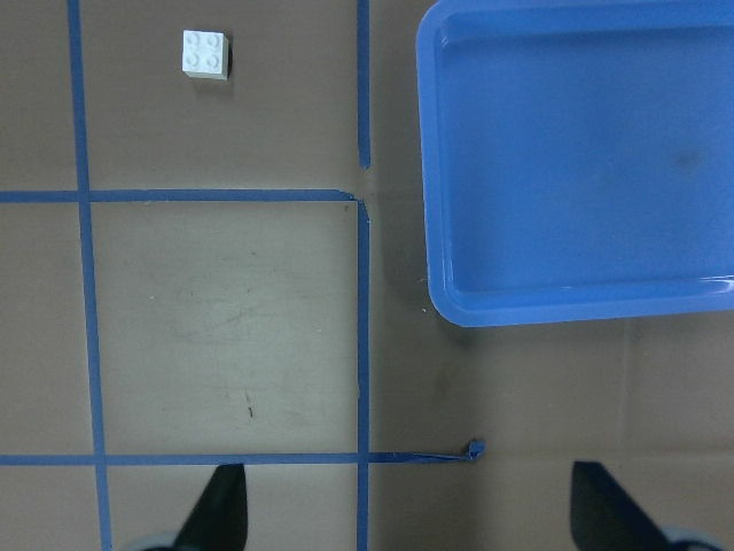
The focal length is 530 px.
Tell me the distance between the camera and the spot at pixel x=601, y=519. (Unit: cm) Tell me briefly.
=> Roughly 12.6 cm.
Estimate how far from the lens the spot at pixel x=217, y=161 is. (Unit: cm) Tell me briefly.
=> 45.3 cm or so.
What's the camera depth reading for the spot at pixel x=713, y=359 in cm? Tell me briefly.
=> Somewhere near 48.2 cm.
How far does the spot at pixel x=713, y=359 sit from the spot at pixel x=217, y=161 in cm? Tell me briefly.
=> roughly 47.7 cm
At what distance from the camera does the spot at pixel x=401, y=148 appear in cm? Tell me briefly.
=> The camera is 45.3 cm from the spot at pixel x=401, y=148.
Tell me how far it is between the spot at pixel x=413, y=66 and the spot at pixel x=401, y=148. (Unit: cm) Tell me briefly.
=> I get 6.9 cm.
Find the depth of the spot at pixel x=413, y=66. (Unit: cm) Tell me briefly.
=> Somewhere near 44.5 cm.
